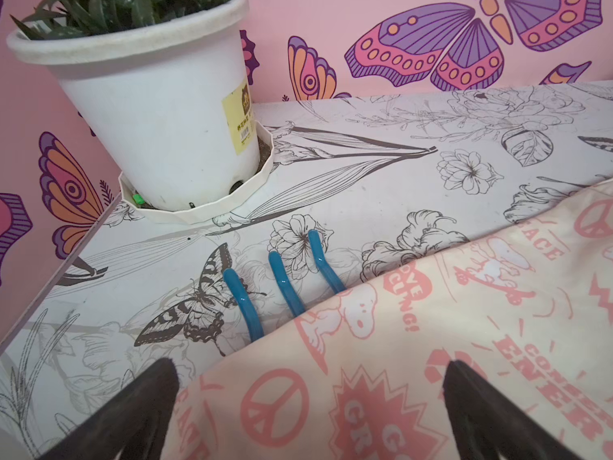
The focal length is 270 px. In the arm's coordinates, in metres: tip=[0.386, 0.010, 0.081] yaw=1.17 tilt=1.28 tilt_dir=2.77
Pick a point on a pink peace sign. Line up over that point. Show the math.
Pink peace sign: pixel (271, 432)
Going straight down, the gripper lands at: (322, 411)
Gap right in the image ≈ -0.023 m
Gap up in the image ≈ -0.008 m
Image right, in the arm's axes = (cos(yaw), sin(yaw)) = (cos(1.17), sin(1.17)) = (0.390, 0.921)
Image up, in the arm's axes = (-sin(yaw), cos(yaw)) = (-0.921, 0.390)
Move = gap right × image right + gap up × image up = -0.023 × (0.390, 0.921) + (-0.008) × (-0.921, 0.390) = (-0.002, -0.024) m
New position = tip + move = (0.386, 0.010) + (-0.002, -0.024) = (0.384, -0.014) m
Distance to move = √((-0.002)² + (-0.024)²) = 0.024 m
Lined up before moving (within 0.02 m)? 0.024 ≥ 0.02, so no
